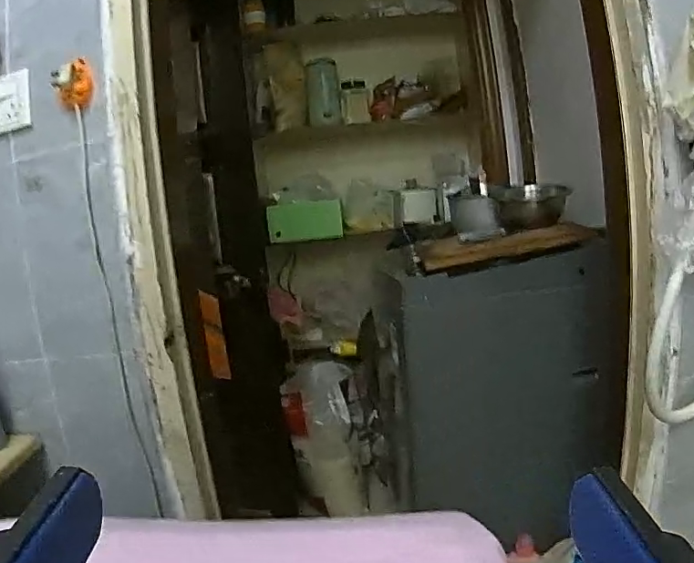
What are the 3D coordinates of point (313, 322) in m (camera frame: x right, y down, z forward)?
(-0.119, 0.143, 1.982)

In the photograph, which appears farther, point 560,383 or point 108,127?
point 560,383

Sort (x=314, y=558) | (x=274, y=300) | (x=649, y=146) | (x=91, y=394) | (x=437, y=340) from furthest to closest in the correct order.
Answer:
(x=274, y=300)
(x=437, y=340)
(x=91, y=394)
(x=649, y=146)
(x=314, y=558)

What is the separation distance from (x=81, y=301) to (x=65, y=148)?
21.7cm

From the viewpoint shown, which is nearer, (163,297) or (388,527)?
(388,527)

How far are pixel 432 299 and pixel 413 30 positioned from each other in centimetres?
131.7

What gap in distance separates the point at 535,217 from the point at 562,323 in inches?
9.94

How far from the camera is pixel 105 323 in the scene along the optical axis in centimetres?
73.7

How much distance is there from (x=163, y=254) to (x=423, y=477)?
749mm

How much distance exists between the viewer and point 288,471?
1.648 meters

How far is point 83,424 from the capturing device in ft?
2.496

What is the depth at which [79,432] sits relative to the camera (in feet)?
2.503

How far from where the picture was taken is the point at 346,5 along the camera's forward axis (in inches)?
76.81

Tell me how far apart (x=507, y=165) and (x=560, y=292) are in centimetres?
87.3

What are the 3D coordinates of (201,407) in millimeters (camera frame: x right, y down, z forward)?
(-223, 193, 828)

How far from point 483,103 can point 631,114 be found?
1.207 meters

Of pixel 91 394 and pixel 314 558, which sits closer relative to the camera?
pixel 314 558

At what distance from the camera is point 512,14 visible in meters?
1.662

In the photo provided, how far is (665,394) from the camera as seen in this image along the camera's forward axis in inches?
28.59

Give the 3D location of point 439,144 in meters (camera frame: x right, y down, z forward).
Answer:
(0.345, -0.515, 2.041)

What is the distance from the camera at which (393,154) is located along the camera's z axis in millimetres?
2050

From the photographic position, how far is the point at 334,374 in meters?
1.767

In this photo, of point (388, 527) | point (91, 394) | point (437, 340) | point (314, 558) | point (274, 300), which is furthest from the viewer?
point (274, 300)
